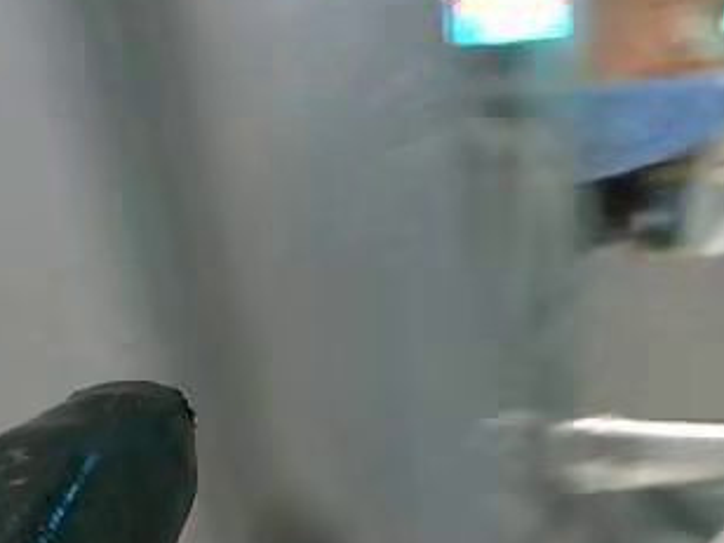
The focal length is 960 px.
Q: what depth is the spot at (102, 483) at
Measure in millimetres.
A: 78 millimetres
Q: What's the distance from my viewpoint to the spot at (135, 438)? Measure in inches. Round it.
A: 3 inches
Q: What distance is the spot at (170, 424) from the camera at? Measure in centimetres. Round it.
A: 9 centimetres
